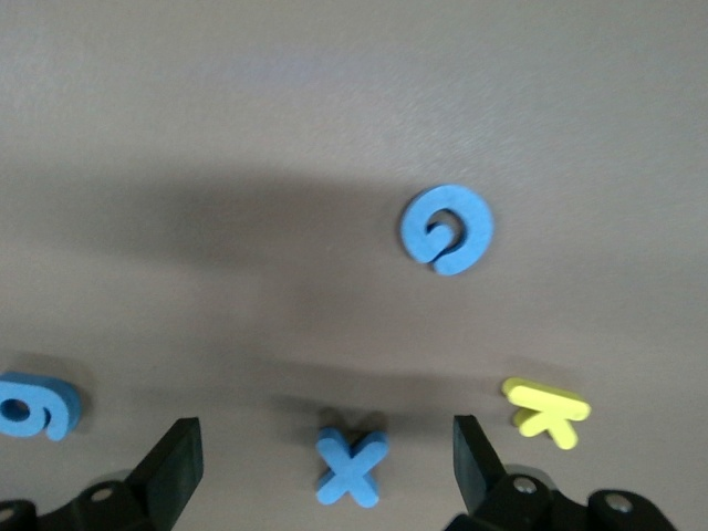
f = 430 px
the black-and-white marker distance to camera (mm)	Black-and-white marker not found.
